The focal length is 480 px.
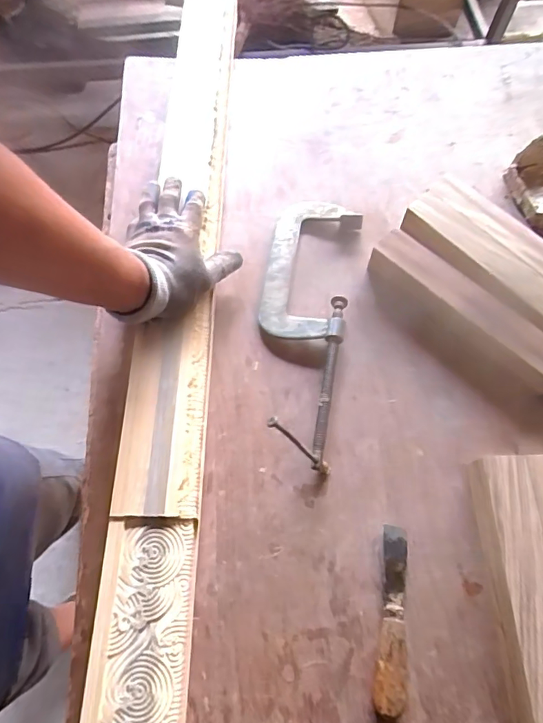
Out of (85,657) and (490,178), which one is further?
(490,178)

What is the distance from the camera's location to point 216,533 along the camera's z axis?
1.544 feet

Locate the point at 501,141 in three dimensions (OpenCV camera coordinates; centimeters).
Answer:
(32.6, -31.2, 67.6)

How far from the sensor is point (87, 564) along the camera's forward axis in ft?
1.471

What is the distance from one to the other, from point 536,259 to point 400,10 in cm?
159.5

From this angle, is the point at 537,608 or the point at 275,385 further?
the point at 275,385

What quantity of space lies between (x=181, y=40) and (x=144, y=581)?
765 millimetres

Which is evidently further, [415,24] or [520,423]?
[415,24]

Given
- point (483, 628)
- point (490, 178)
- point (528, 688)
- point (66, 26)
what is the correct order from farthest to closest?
point (66, 26), point (490, 178), point (483, 628), point (528, 688)

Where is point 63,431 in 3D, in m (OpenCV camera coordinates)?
(-0.563, 0.189, 1.291)

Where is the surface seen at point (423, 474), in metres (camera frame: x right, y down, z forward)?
(0.159, 0.119, 0.500)

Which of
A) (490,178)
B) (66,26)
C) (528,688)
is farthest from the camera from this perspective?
(66,26)

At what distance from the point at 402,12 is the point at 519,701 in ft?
6.572

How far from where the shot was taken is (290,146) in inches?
28.33

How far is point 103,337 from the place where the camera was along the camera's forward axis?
0.565 m

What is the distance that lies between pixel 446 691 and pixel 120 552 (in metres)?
0.317

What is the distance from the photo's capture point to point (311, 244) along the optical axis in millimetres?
619

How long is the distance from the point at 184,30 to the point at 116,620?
812 mm

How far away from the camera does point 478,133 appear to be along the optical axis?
26.81 inches

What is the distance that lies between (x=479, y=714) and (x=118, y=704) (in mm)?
308

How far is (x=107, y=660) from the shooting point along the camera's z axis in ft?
1.314

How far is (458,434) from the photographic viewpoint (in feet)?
1.716

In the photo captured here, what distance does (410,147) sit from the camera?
681 mm
